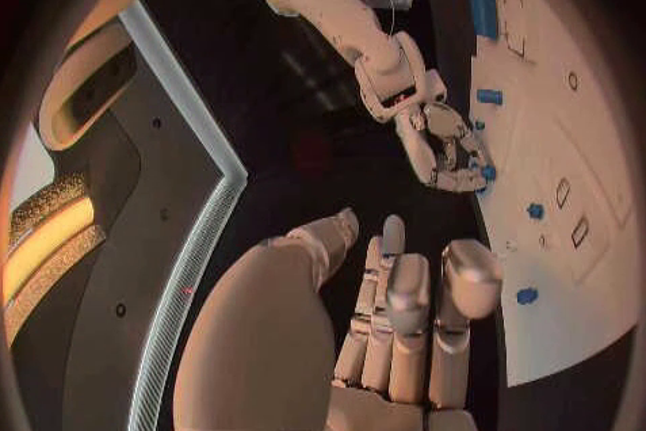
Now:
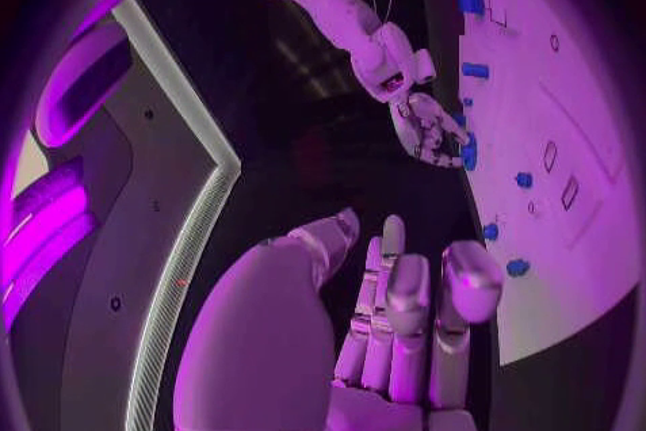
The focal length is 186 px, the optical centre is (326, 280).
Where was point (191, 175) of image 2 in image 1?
[198, 185]
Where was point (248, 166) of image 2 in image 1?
[255, 178]
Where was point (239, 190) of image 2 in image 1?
[245, 201]
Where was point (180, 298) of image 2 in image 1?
[186, 306]
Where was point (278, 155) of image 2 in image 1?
[285, 167]
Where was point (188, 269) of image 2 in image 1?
[194, 277]
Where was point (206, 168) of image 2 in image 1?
[213, 179]
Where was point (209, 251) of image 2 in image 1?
[215, 261]
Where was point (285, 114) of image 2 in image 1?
[292, 127]
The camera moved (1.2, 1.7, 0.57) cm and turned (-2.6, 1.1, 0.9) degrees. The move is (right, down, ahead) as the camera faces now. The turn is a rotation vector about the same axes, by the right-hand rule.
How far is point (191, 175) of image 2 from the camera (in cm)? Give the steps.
Match in image 1: (198, 185)
Lens distortion: too large to triangulate
Depth by eye ≈ 110.7 cm
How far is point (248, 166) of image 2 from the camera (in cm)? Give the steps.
Match in image 1: (255, 178)
Lens distortion: too large to triangulate
Depth by eye ≈ 135.5 cm
